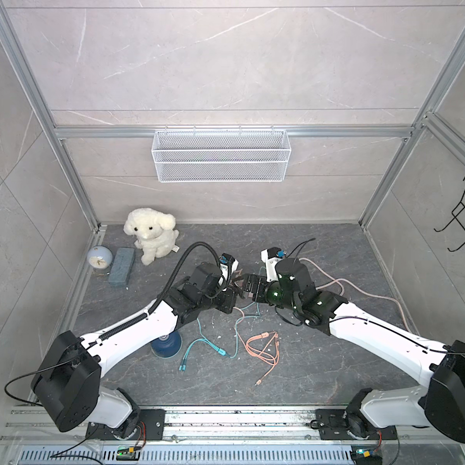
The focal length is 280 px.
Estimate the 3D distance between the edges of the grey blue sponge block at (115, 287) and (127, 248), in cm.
16.1
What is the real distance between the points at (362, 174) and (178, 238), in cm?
76.0
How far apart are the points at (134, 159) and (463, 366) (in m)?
1.04
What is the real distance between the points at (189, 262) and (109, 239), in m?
0.36
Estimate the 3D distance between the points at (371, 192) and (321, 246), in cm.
30.0
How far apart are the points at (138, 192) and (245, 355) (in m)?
0.73
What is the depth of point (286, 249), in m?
1.14
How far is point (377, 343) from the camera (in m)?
0.50
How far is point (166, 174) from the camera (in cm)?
98.4
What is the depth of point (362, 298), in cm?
99.9
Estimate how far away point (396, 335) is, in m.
0.48
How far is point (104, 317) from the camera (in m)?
0.96
